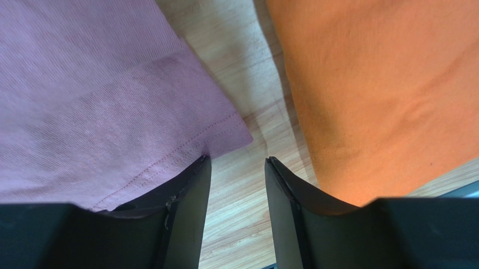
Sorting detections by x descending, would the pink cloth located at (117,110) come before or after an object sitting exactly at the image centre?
after
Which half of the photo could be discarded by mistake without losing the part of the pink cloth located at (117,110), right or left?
right
